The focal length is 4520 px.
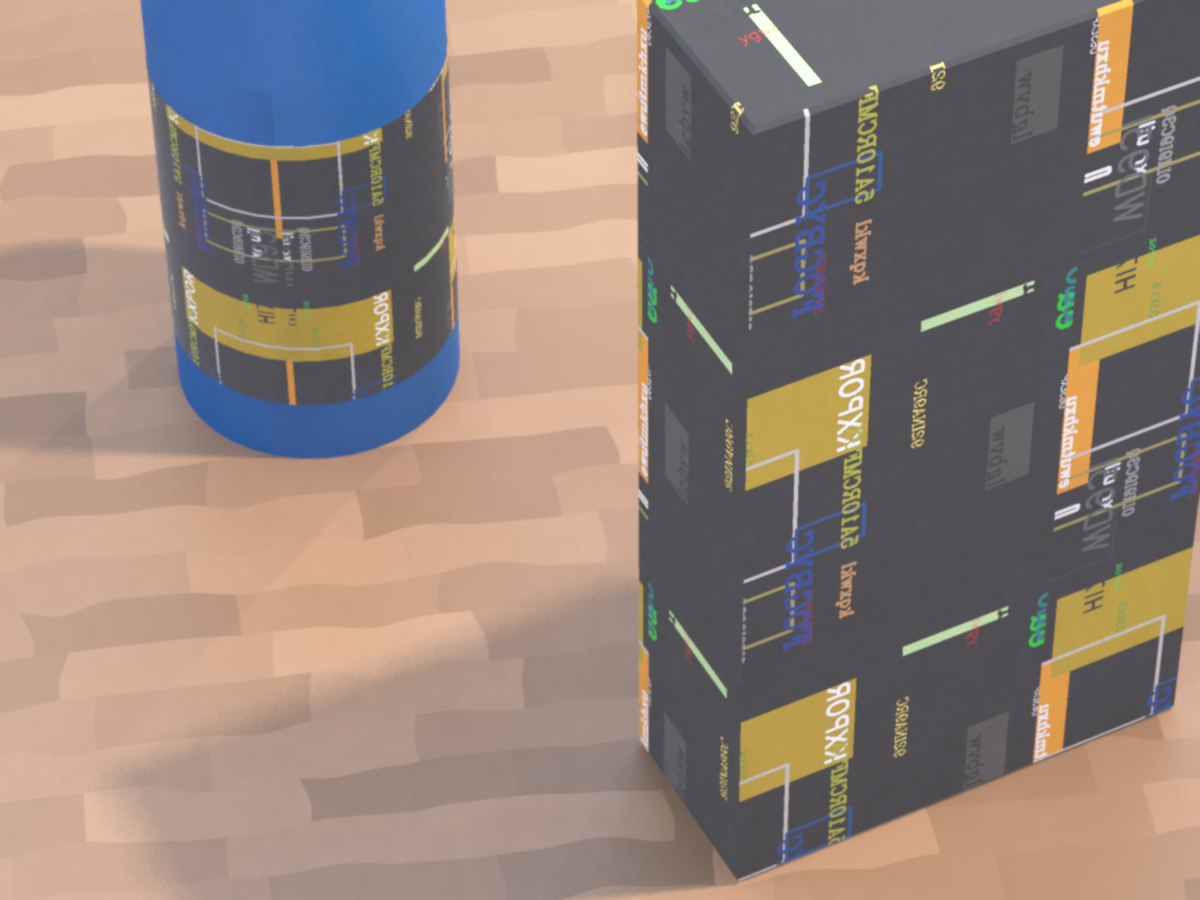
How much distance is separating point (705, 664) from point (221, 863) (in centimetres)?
9.9

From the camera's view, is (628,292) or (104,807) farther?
(628,292)

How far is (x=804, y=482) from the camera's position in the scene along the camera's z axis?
754mm

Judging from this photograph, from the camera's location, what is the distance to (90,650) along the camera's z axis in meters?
0.86

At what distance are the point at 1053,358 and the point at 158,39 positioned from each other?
0.612ft

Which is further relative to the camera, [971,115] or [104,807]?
[104,807]

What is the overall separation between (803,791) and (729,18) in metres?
0.16

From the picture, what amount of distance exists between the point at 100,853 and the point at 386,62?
15.4 centimetres

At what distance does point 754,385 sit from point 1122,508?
9.8 cm

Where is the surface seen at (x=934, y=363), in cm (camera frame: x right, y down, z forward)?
(5.5, -1.4, 75.0)

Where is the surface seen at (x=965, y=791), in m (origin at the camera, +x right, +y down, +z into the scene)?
(0.067, 0.063, 0.835)

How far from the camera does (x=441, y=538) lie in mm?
882

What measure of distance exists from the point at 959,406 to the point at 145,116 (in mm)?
273

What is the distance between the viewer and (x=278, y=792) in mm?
836

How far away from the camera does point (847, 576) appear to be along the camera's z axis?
77.6 centimetres

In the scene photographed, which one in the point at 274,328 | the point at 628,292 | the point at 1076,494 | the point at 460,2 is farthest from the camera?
the point at 460,2

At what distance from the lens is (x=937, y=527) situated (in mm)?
779

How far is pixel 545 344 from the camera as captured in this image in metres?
0.92

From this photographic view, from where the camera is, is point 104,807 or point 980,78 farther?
point 104,807

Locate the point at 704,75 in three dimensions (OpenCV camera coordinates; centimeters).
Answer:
(1.6, -5.8, 70.4)

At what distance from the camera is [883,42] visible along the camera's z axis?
708 mm

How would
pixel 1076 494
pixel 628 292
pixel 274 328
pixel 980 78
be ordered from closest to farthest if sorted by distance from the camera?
pixel 980 78 → pixel 1076 494 → pixel 274 328 → pixel 628 292

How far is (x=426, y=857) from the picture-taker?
0.82 metres
